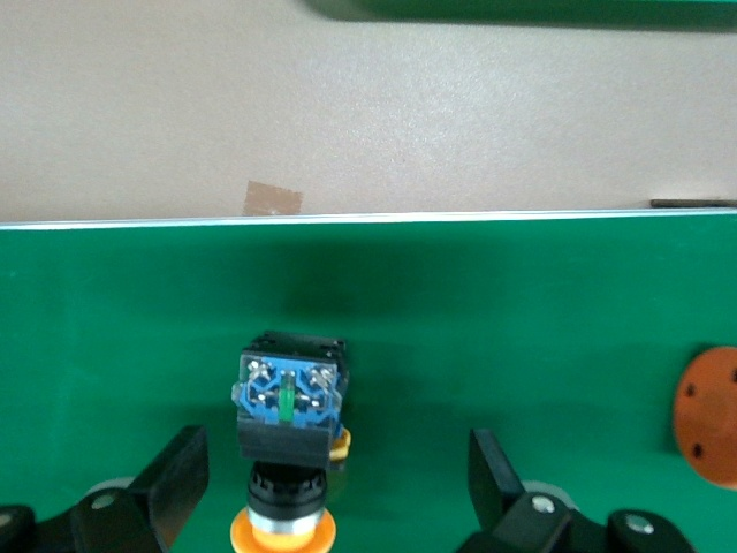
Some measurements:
In the wrist camera view, aligning the jaws with the green tray at <544, 328> takes a move of 7.4 cm right and 4.1 cm up.
